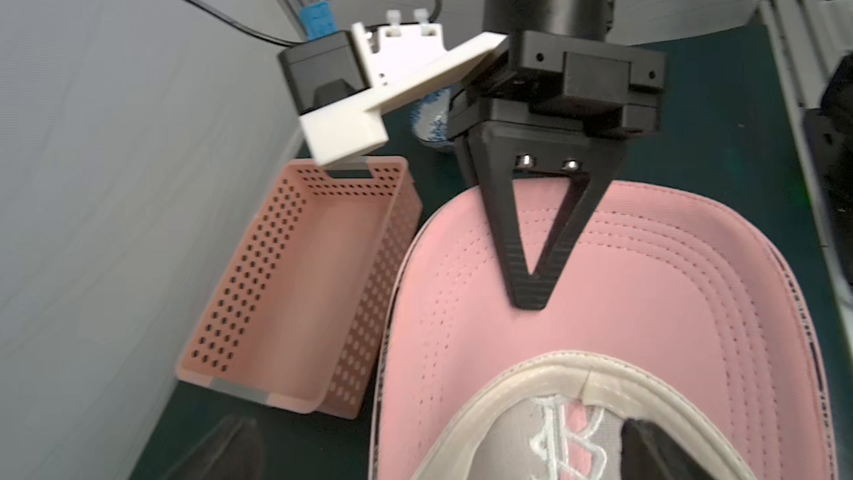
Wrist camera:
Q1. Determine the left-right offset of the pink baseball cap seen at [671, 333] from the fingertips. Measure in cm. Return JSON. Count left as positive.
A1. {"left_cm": -9.8}

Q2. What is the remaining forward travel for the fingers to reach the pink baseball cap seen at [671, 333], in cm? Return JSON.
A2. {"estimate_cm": 7.8}

